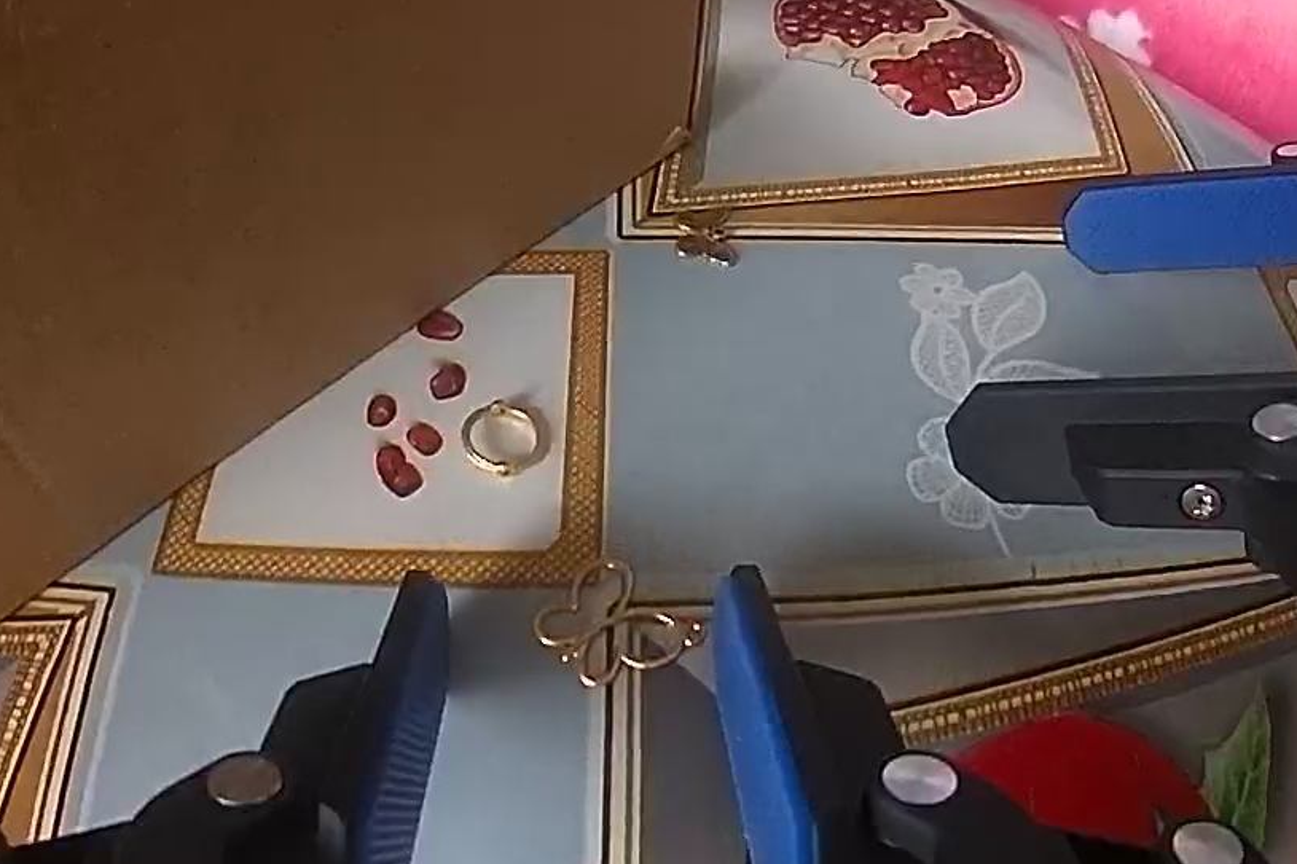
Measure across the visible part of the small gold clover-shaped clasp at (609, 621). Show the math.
Actual span ≈ 1.6 cm
Opposite edges: (579, 582), (649, 671)
Span in the image = √((649 − 579)² + (671 − 582)²) = 113 px
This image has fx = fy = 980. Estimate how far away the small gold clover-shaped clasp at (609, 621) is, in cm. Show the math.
Distance = focal length × actual span / span in the image = 980 × 1.6 / 113 = 13.9 cm
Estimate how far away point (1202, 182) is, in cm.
15.1
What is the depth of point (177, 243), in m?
0.119
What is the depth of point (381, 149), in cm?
13.7
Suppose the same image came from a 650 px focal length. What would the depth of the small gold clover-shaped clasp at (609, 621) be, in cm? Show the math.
Distance = focal length × actual span / span in the image = 650 × 1.6 / 113 = 9.2 cm
